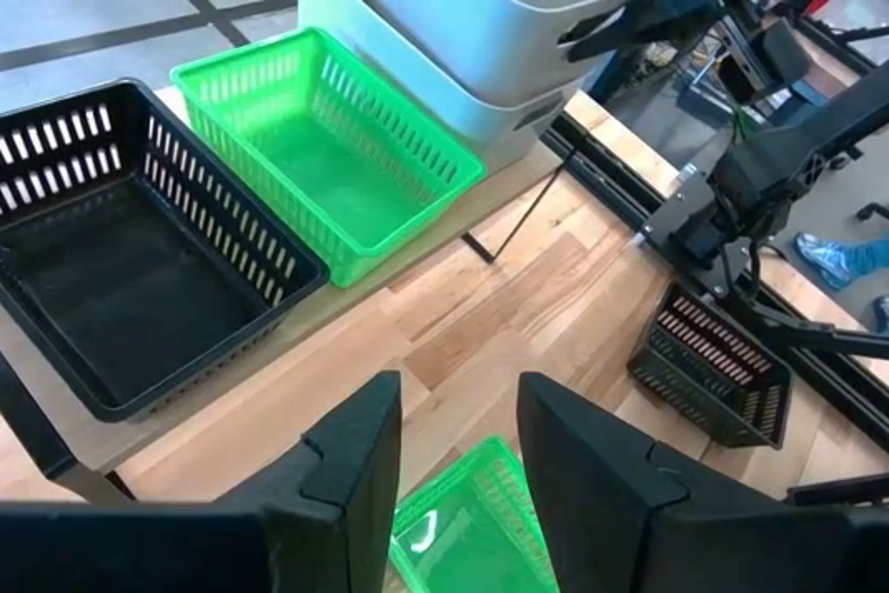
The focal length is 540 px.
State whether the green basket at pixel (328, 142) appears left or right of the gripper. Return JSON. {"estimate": "left"}
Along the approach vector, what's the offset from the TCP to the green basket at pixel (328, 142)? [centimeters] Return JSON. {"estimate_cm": 29.7}
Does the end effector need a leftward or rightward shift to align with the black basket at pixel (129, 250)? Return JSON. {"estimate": "left"}
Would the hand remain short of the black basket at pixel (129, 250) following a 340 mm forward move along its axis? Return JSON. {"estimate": false}
